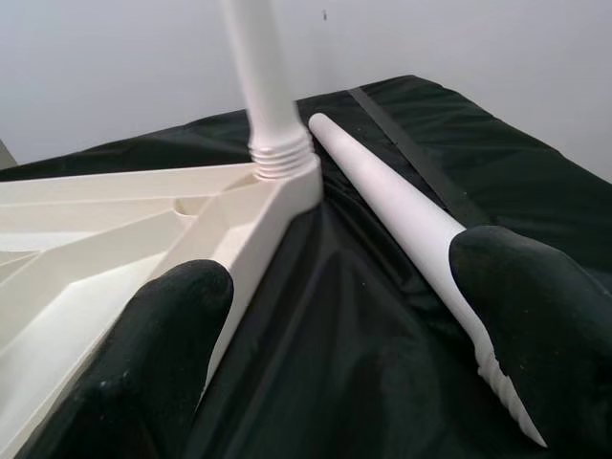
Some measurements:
the spot at pixel (338, 326) range from camera - 17.5 cm
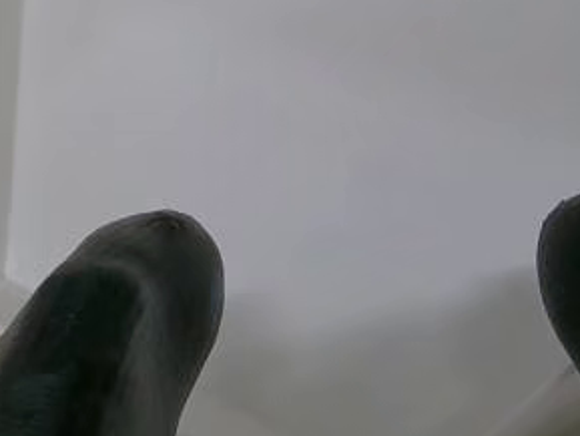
the spot at pixel (261, 107) range from camera - 15.4 cm
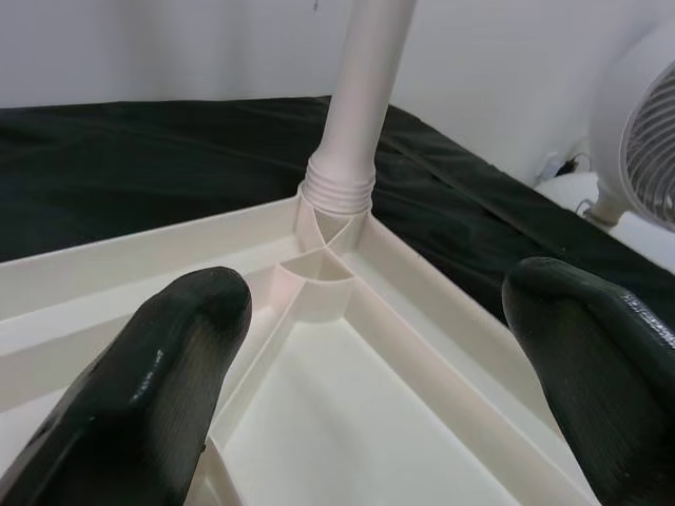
the spot at pixel (476, 395) range from camera - 20.7 cm
